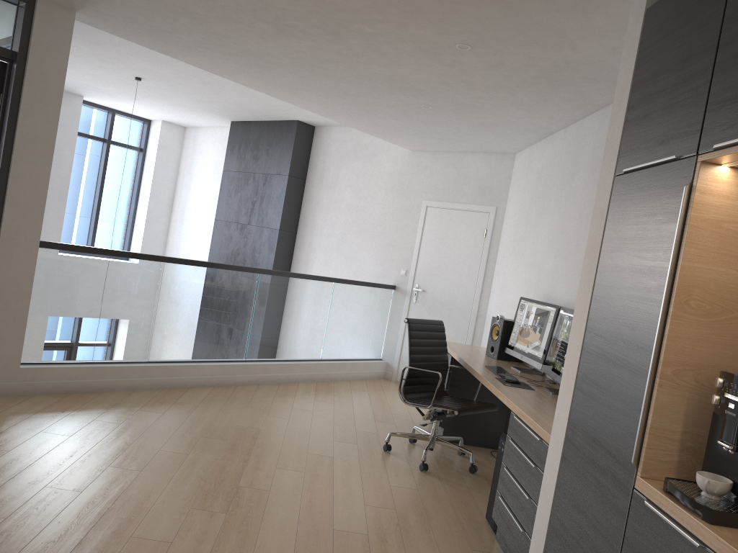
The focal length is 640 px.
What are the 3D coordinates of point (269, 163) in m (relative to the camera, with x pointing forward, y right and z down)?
(8.79, -1.37, -1.56)

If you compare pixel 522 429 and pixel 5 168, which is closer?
pixel 522 429

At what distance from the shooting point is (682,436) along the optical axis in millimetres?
2052

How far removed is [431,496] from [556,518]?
141 centimetres

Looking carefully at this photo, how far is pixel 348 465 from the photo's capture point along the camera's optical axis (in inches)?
167

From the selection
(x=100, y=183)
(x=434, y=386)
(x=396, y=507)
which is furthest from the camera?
(x=100, y=183)

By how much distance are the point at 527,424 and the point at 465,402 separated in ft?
4.83

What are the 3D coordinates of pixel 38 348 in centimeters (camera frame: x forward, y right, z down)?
(465, -240, 53)

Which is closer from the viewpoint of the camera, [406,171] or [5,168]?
[5,168]

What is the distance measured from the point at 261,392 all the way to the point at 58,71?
10.1ft

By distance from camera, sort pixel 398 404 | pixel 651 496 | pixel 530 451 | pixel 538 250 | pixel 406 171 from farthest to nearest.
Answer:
pixel 406 171
pixel 398 404
pixel 538 250
pixel 530 451
pixel 651 496

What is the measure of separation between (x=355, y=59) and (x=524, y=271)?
2424mm

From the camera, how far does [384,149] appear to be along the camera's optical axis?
7.84 metres

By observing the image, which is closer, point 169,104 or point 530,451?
point 530,451

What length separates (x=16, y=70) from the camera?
4.21 m

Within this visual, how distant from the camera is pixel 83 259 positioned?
4.79 metres

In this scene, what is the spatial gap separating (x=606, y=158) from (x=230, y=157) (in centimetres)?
742

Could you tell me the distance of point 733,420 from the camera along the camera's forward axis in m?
1.81

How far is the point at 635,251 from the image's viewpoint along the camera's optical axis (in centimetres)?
235

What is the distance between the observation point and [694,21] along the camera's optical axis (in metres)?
2.21

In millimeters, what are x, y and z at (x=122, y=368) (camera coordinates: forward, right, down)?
(5053, -1951, 726)

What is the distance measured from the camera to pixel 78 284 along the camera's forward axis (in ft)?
15.7

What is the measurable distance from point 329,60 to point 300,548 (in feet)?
10.4
